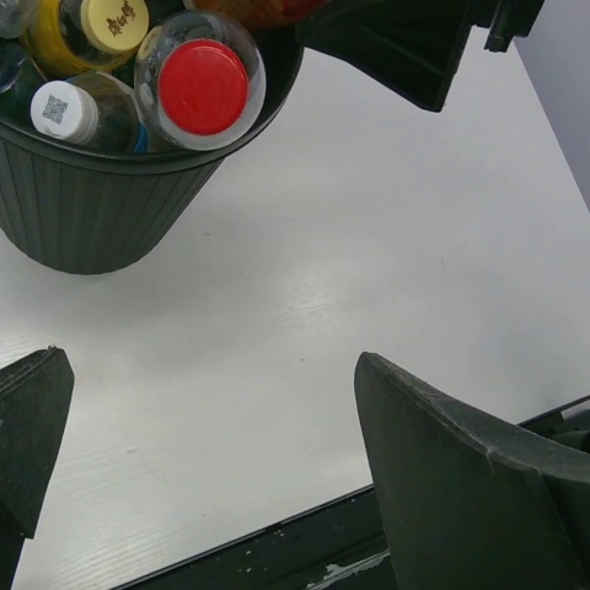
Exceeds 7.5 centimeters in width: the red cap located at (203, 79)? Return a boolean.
false
